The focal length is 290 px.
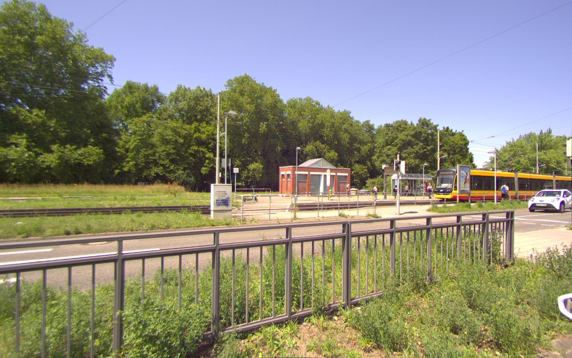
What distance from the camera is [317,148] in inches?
2713

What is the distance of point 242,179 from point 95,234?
150ft

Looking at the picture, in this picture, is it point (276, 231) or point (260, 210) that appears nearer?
point (276, 231)

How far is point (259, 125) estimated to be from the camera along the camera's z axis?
55.4 m

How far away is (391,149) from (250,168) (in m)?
30.2

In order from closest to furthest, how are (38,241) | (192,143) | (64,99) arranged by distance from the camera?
(38,241), (64,99), (192,143)

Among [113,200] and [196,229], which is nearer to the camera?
[196,229]

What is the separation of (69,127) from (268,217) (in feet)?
128

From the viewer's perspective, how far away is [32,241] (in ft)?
25.4

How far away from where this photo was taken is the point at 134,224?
960 centimetres

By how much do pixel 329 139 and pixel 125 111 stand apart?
4568 centimetres

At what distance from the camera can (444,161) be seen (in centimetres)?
6571

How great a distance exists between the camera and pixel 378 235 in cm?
880

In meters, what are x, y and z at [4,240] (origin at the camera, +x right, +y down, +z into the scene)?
(-7.53, 1.51, 7.77)

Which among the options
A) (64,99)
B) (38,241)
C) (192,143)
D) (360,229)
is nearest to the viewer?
(38,241)

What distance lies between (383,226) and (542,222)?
7.44 metres

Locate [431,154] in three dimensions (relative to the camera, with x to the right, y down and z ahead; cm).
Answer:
(2979, -536, 6091)

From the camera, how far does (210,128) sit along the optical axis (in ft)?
169

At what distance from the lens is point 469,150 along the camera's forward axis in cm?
7353

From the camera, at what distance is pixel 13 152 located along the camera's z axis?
29.6m

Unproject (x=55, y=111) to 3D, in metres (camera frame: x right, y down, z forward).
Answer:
(-28.73, -8.27, 36.19)

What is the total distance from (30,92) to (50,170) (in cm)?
977

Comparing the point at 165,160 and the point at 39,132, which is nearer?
the point at 39,132
